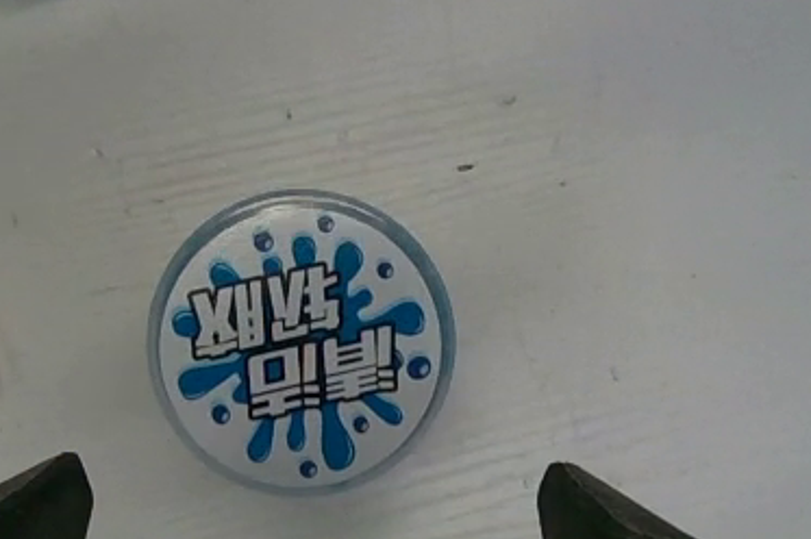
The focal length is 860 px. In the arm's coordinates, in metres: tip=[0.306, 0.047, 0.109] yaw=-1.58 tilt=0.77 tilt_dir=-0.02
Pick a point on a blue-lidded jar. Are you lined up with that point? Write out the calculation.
Blue-lidded jar: at (301, 320)
Where the gripper would land, going straight down: (316, 452)
Offset right in the picture ~ -0.003 m
Offset up in the picture ~ 0.027 m
Picture right, in the arm's axes = (cos(yaw), sin(yaw)) = (cos(-1.58), sin(-1.58)) = (-0.009, -1.000)
Picture up, in the arm's axes = (-sin(yaw), cos(yaw)) = (1.000, -0.009)
Move = offset right * picture right + offset up * picture up = -0.003 * (-0.009, -1.000) + 0.027 * (1.000, -0.009) = (0.027, 0.003) m
New position = tip + move = (0.306, 0.047) + (0.027, 0.003) = (0.333, 0.050) m
Distance to move = sqrt(0.027**2 + 0.003**2) = 0.027 m
Lined up (within 0.02 m)? 0.027 >= 0.02, so no
